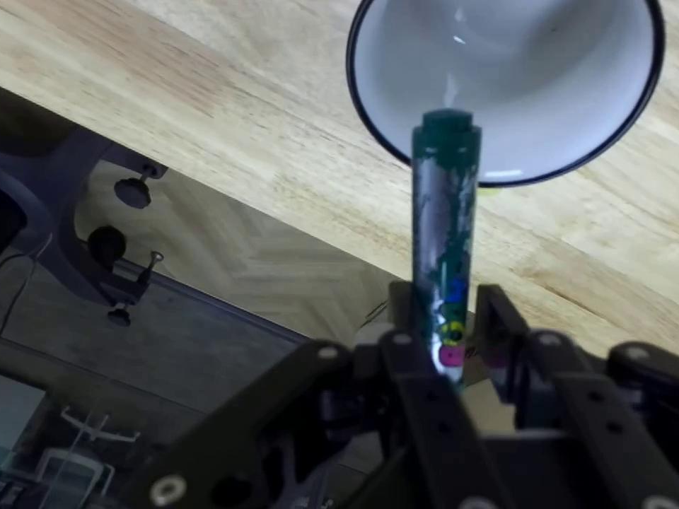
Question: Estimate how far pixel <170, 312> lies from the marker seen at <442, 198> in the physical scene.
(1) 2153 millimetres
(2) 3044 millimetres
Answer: (1)

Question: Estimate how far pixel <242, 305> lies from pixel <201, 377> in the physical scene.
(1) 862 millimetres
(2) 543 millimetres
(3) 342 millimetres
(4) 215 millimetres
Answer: (1)

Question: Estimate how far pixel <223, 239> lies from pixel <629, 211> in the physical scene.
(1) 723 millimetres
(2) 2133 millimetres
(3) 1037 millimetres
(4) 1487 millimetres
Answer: (4)

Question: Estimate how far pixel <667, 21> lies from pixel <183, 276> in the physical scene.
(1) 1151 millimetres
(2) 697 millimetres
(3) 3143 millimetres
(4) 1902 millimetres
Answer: (4)

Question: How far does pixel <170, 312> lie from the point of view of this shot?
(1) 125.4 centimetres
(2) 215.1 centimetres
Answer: (2)

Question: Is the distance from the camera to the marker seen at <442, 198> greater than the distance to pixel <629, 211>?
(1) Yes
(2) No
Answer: (2)

